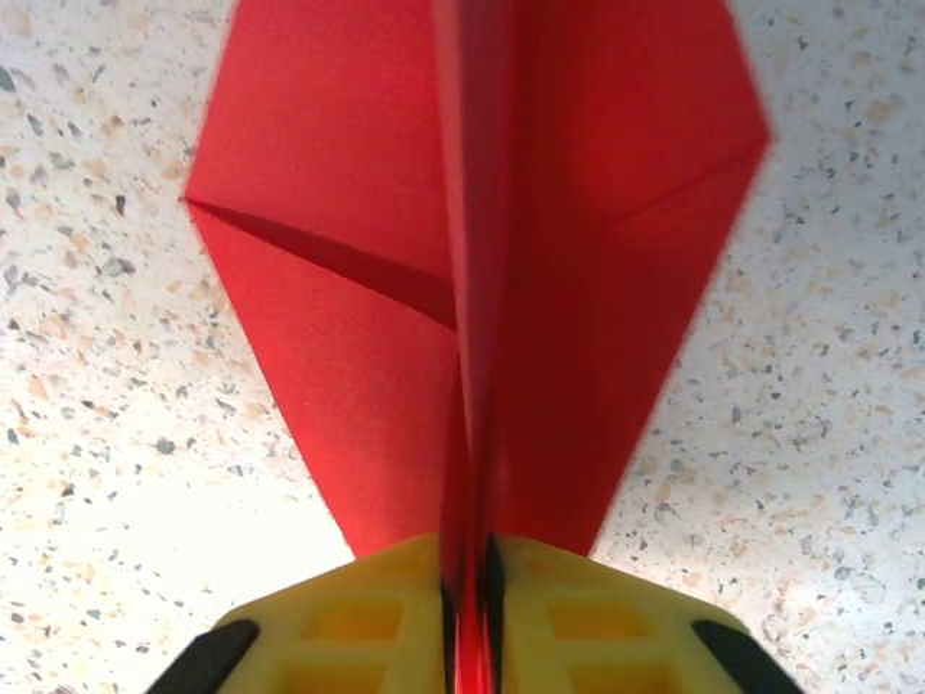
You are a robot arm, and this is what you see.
How far are the pincers' tips from the pointed paper plane at <349, 246> in millimeters?
approximately 60 millimeters
